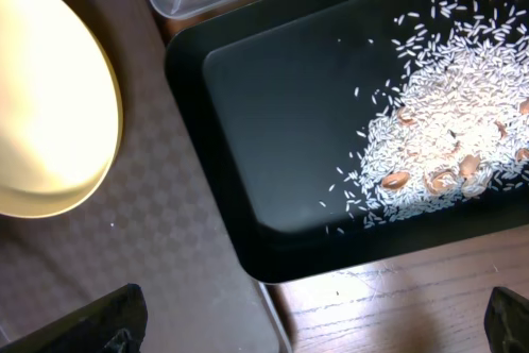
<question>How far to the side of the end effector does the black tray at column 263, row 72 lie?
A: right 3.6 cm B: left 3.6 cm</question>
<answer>B</answer>
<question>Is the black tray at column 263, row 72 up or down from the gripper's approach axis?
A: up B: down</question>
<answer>A</answer>
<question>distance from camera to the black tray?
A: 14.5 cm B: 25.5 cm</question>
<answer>B</answer>
